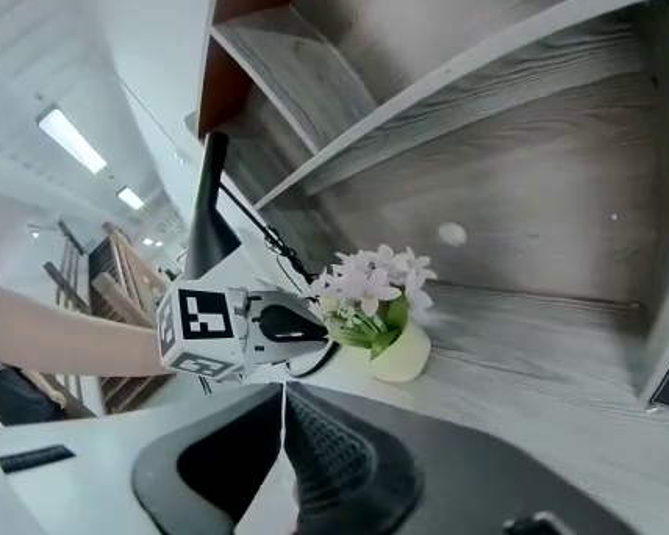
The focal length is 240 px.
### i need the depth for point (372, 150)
~348 mm.

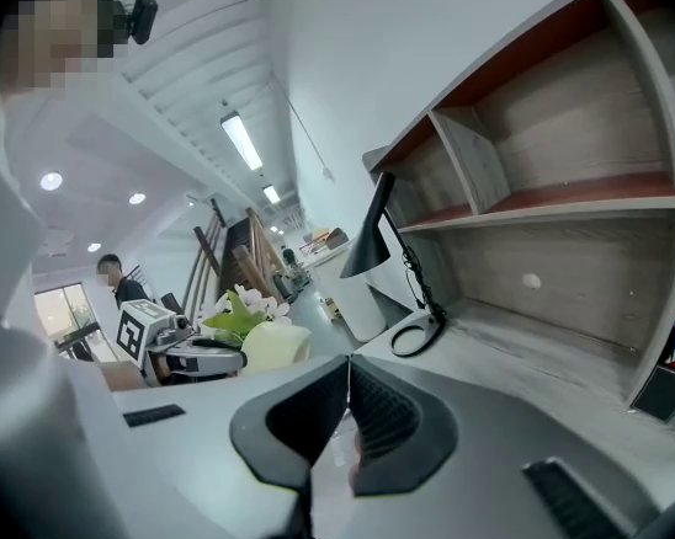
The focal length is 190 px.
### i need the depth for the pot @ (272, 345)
~231 mm.

